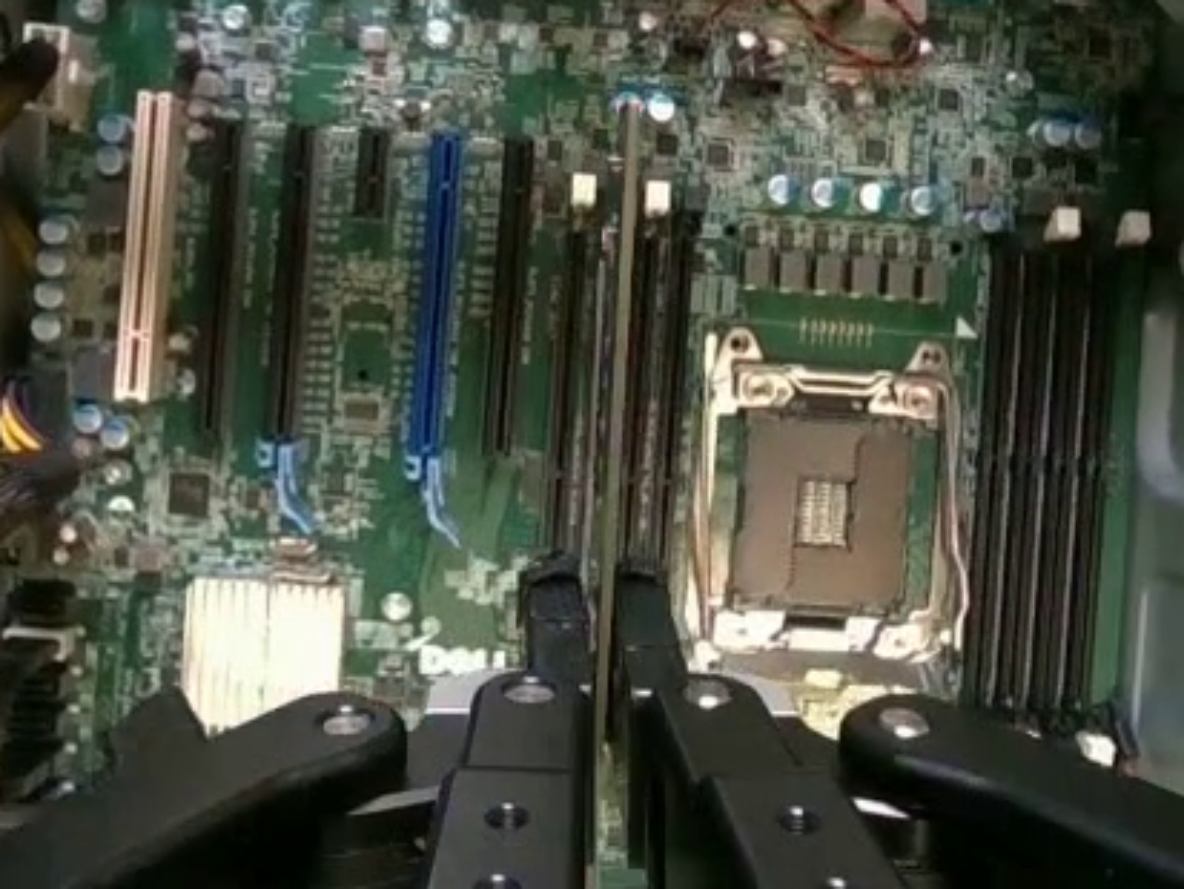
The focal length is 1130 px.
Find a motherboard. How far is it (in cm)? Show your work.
Pixel: (431, 288)
Endpoints: (26, 375), (1132, 337)
Span in the image = sqrt((1132 - 26)**2 + (375 - 337)**2) = 1107 px
Physical span ~ 31.5 cm
Distance = focal length * physical span / span in the image = 1130 * 31.5 / 1107 = 32.2 cm
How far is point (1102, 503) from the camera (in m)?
0.324
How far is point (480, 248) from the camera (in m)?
0.325
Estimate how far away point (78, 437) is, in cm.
31.8
